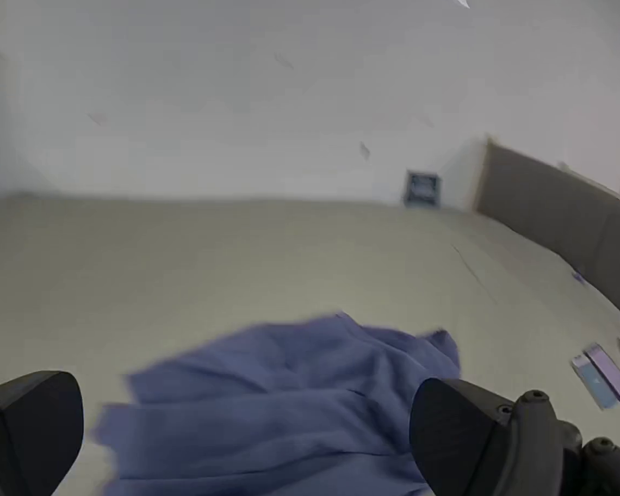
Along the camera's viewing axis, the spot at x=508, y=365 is 46.7 cm out.
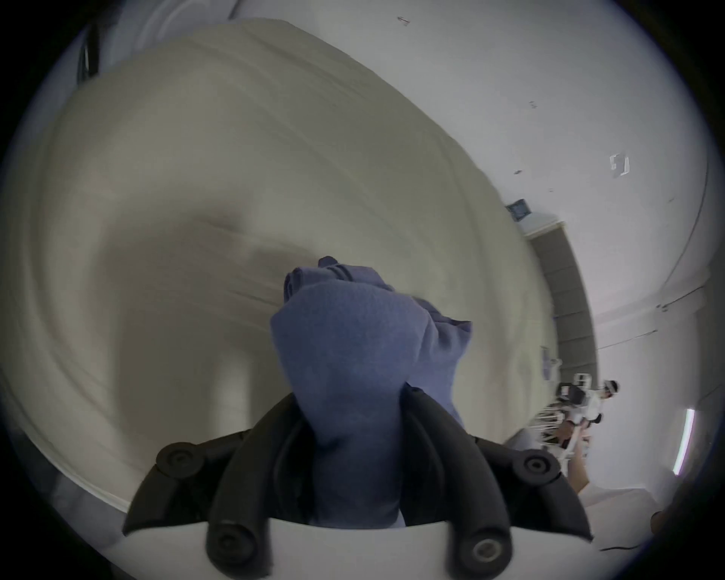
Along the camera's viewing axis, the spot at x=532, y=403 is 46.2 cm out.
